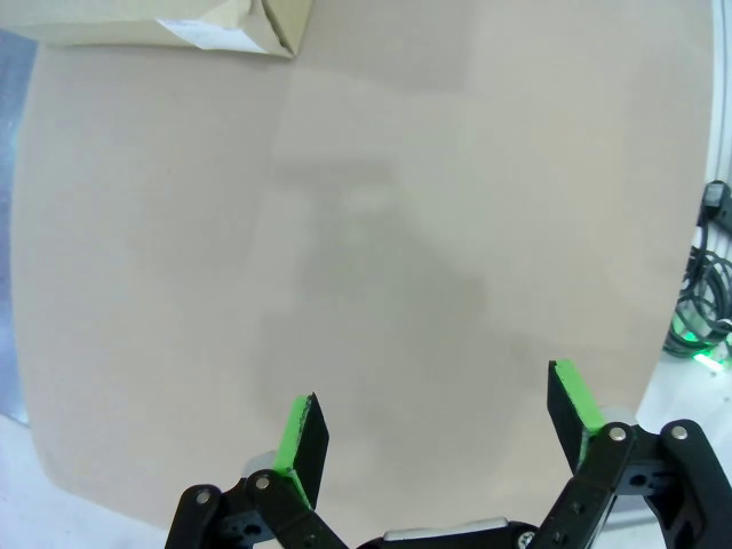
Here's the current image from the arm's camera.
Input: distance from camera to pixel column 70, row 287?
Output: 28.3cm
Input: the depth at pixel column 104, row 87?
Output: 24.7cm
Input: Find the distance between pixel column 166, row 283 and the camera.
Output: 28.5cm
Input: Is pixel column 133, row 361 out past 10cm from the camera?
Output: Yep
